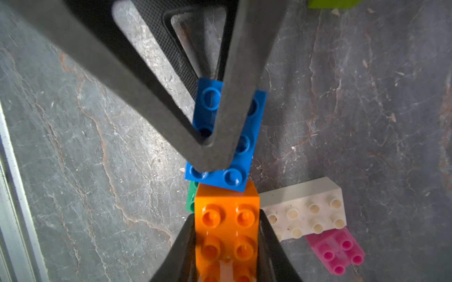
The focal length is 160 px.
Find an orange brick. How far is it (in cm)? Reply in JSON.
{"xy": [226, 209], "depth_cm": 8.1}
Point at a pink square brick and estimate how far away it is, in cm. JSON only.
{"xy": [335, 246], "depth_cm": 13.0}
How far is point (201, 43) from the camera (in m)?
0.122
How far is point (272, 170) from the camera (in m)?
0.139
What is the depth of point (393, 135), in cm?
12.9
